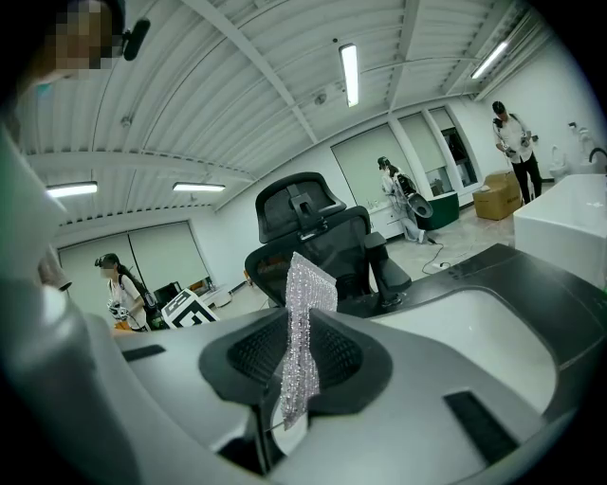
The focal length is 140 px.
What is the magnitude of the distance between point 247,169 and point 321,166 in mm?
1831

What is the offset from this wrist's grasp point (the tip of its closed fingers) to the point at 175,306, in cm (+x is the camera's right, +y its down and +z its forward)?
(-19.0, 5.3, 6.1)

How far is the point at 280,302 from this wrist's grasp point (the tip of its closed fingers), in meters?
0.47

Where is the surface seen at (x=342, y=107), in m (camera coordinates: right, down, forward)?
(0.775, -2.543, 2.137)

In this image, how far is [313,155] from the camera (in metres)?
3.21

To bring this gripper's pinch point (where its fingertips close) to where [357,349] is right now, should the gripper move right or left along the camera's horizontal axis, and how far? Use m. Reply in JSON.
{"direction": "right", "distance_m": 0.034}

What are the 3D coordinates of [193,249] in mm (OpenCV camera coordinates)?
(-3178, 314, 3558)

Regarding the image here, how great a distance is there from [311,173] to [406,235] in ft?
9.08

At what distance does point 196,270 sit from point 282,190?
14.349ft

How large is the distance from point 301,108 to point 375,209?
7.517ft

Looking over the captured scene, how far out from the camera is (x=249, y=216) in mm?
4004

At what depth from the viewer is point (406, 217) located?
7.721ft

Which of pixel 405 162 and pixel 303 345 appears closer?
pixel 303 345

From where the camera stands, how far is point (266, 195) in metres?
0.48

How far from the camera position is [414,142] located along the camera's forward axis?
8.079 feet

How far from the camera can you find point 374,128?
2685mm

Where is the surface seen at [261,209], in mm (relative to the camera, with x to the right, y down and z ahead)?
(-149, -105, 499)

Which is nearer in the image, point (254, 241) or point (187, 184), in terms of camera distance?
point (187, 184)

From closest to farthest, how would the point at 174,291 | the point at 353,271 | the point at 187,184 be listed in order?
the point at 353,271, the point at 187,184, the point at 174,291

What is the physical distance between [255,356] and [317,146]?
3863 millimetres

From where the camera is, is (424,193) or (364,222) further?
(424,193)

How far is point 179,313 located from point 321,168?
3.61m

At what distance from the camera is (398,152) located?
8.762 feet

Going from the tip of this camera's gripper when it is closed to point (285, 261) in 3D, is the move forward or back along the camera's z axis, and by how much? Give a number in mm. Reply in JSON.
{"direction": "forward", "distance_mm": 376}

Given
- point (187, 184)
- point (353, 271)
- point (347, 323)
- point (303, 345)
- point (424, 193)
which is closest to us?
point (347, 323)

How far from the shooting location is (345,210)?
49.6cm

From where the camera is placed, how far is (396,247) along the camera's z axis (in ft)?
7.76
